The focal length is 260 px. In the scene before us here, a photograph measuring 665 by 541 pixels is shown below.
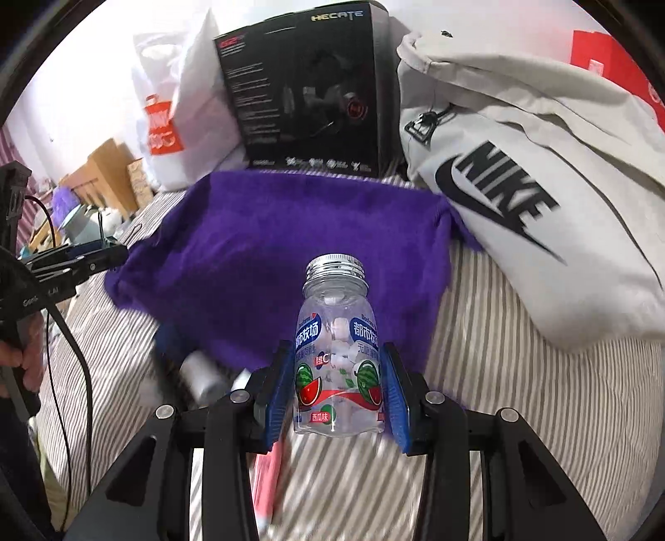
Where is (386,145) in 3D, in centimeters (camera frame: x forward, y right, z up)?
(28.4, 6.1, 17.3)

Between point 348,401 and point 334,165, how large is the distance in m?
0.307

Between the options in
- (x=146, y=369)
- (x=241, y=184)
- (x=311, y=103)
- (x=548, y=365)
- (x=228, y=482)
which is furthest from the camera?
(x=241, y=184)

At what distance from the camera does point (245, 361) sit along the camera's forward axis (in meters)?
0.156

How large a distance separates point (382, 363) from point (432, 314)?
73 millimetres

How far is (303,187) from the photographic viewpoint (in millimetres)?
276

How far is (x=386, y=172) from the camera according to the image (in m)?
0.323

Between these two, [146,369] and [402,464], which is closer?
[402,464]

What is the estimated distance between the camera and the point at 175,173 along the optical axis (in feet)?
1.070

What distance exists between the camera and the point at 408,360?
0.150 meters

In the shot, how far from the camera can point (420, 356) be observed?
0.477 ft

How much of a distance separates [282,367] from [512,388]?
0.174 meters

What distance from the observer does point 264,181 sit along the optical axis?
0.291m

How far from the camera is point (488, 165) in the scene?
16.0 cm

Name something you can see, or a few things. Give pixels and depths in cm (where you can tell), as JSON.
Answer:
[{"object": "white cylinder", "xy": [204, 374], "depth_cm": 16.2}, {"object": "clear candy bottle", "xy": [338, 349]}, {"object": "pink tube", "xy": [268, 479], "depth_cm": 12.9}]

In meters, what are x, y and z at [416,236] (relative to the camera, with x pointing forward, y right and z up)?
(0.235, 0.076, 0.045)

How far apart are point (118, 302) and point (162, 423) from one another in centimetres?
27.8

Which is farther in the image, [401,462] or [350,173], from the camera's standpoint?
[350,173]
